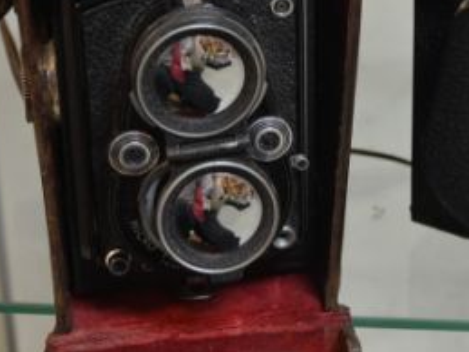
Estimate how far the camera front panel at x=187, y=131 lies from the camera viewing lens at x=198, y=71 in the physical scene. Reply in plain English.
Straight line: 1.9 centimetres.

Need depth of the camera viewing lens at x=198, y=71 from the camera. Reply in plain English.
62.7 centimetres from the camera.

What distance separates the camera front panel at x=187, y=131 from the camera? Reply in plain English.
About 63.1 centimetres from the camera.

